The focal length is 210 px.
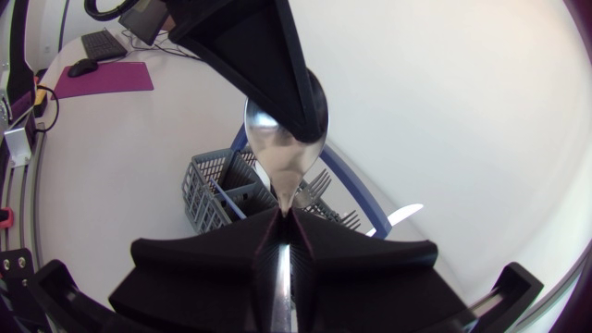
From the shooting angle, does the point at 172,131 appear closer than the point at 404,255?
No

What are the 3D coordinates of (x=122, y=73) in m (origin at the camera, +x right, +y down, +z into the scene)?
(-0.548, -0.274, 0.498)

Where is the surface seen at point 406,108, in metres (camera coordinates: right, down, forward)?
(0.396, -0.158, 0.609)

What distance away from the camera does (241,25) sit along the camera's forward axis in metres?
0.075

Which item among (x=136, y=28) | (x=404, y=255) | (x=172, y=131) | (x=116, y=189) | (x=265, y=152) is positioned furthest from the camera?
(x=136, y=28)

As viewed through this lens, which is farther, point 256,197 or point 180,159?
point 180,159

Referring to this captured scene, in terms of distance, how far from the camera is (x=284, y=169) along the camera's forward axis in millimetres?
96

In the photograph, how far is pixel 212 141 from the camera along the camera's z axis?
482mm

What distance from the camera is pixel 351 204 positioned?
21.46 inches

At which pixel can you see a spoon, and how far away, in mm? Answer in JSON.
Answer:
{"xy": [276, 153], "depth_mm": 95}

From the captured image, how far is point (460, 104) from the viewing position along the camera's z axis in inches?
19.01

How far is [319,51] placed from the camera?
2.564ft

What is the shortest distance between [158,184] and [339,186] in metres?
0.462

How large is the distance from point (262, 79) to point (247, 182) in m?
0.225

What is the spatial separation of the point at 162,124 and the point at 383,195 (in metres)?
0.710

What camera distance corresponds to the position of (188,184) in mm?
261

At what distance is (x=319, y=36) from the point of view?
0.768m

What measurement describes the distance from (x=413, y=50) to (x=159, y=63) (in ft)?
3.100
